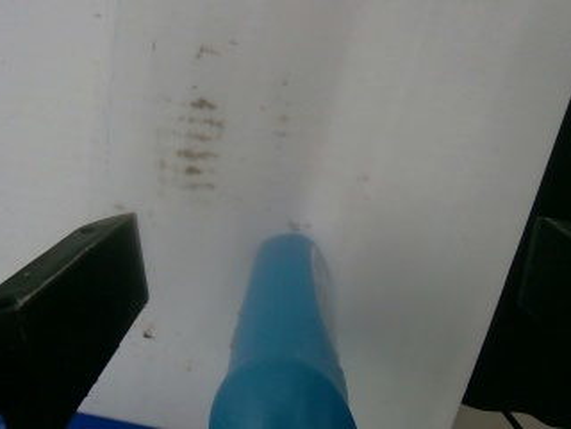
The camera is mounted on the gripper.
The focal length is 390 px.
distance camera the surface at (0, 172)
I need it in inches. About 10.8 inches.
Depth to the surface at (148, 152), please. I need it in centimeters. About 26.8 centimeters.
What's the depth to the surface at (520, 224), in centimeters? About 27.0 centimeters.
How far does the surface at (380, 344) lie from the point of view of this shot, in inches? About 11.7 inches.
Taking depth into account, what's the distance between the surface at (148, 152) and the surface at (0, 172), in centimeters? About 10.8 centimeters.
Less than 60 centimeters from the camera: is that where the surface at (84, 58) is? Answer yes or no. Yes.
